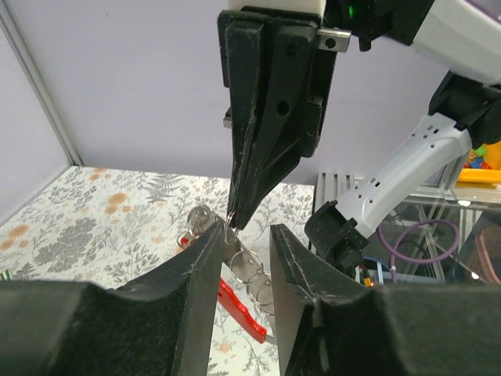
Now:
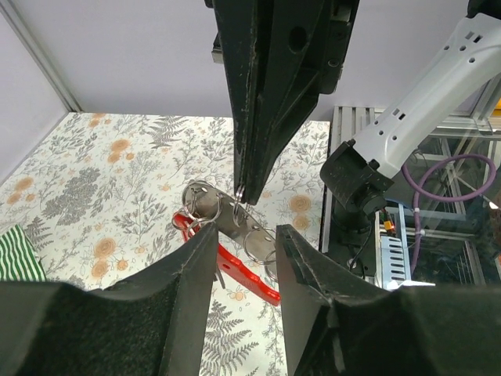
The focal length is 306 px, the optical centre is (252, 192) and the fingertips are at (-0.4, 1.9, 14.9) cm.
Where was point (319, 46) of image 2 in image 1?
[300, 119]
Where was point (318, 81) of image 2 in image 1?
[300, 146]
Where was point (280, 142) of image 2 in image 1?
[268, 186]
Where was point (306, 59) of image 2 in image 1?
[289, 124]
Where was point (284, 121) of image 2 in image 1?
[271, 170]
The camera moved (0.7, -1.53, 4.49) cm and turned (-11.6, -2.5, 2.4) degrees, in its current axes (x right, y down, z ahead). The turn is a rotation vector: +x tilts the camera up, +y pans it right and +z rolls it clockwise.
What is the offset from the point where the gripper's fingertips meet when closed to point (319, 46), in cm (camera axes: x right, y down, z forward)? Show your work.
In image 1: (300, 119)
Lens distortion: small
Without the rotation = (300, 119) rotated by (11.6, 2.5, -2.4) degrees = (313, 46)
Shift in x = 313 − 319 = -6 px, too small to triangulate
Depth ≈ 14.7 cm
Right of the camera = (x − centre x) × depth ÷ focal length = (319 − 252) × 14.7 ÷ 306 = 3.2 cm
Down from the camera = (y − centre y) × depth ÷ focal length = (46 − 192) × 14.7 ÷ 306 = -7.0 cm
From the fingertips = (right, down, depth) − fingertips = (3.2, -7.0, 14.7) − (-0.4, 1.9, 14.9) = (3.6, -8.9, -0.2) cm
Would the fingertips close on that exact spot? no
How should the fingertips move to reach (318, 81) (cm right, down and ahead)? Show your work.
In image 1: (300, 146)
Lens distortion: small
Without the rotation = (300, 146) rotated by (11.6, 2.5, -2.4) degrees = (313, 77)
Shift in x = 313 − 318 = -5 px, too small to triangulate
Depth ≈ 16.8 cm
Right of the camera = (x − centre x) × depth ÷ focal length = (318 − 252) × 16.8 ÷ 306 = 3.6 cm
Down from the camera = (y − centre y) × depth ÷ focal length = (81 − 192) × 16.8 ÷ 306 = -6.1 cm
From the fingertips = (right, down, depth) − fingertips = (3.6, -6.1, 16.8) − (-0.4, 1.9, 14.9) = (4.0, -8.0, 1.9) cm
Would the fingertips close on that exact spot? no
